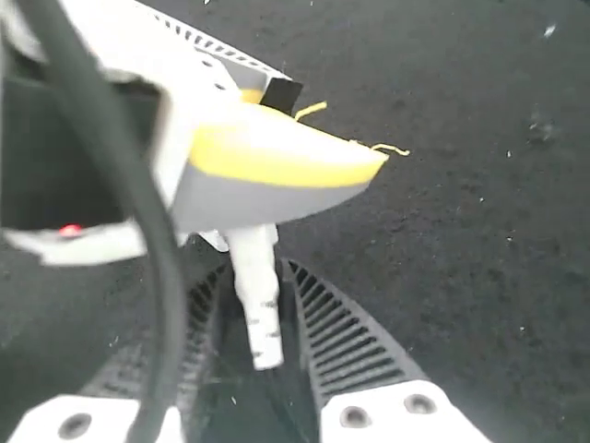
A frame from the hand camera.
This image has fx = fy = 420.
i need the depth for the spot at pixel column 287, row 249 21 cm.
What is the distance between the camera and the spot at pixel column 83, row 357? 17 cm.
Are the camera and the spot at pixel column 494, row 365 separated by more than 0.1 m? Yes.
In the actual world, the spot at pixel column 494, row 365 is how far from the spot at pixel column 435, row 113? 15 cm.
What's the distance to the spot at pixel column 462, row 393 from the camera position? 17 cm.
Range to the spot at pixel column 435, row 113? 27 cm.
